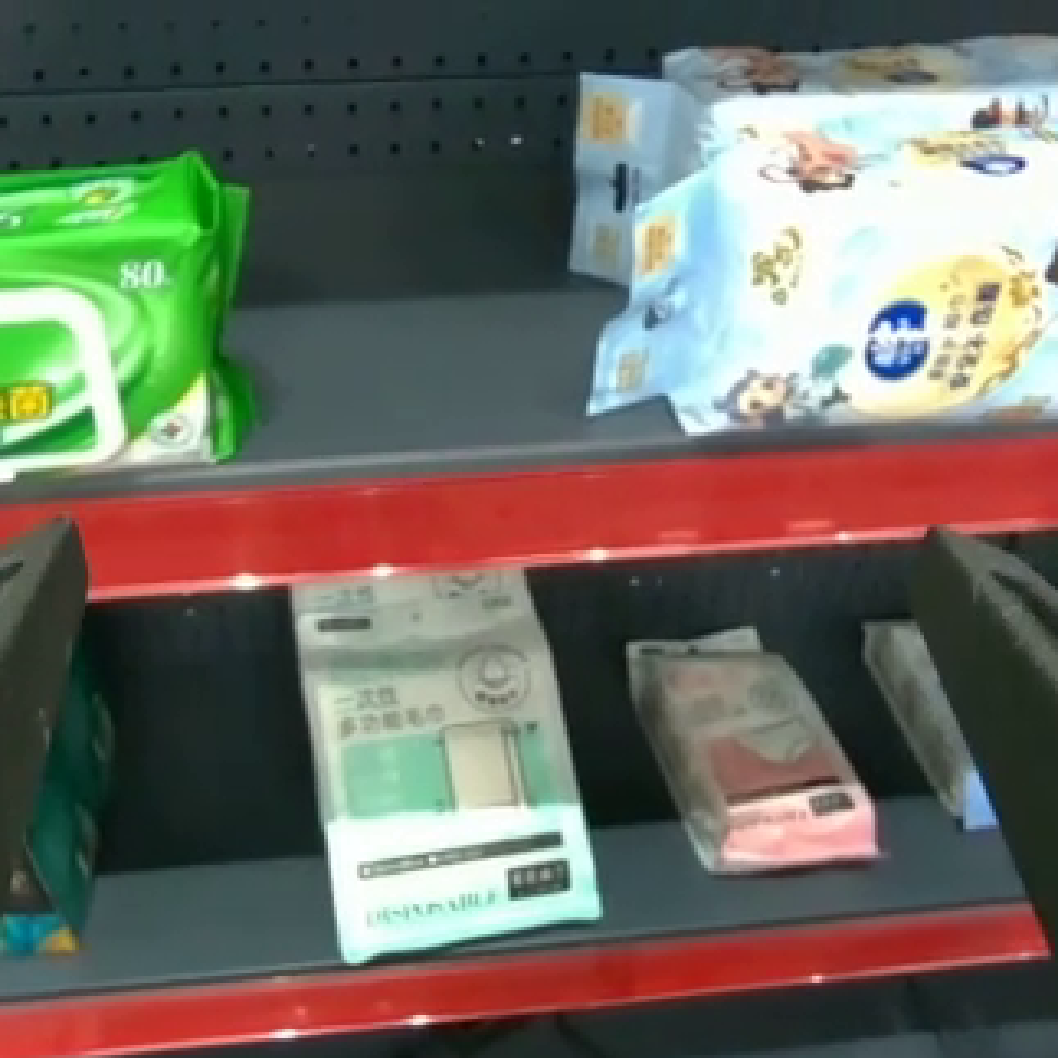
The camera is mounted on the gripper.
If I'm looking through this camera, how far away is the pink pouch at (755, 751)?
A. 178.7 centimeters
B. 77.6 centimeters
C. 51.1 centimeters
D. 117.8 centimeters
B. 77.6 centimeters
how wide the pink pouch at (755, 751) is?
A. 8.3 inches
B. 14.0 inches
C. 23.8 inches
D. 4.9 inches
D. 4.9 inches
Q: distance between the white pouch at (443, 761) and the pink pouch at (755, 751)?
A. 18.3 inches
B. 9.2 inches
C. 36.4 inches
B. 9.2 inches
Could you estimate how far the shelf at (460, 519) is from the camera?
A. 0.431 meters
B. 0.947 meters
A. 0.431 meters
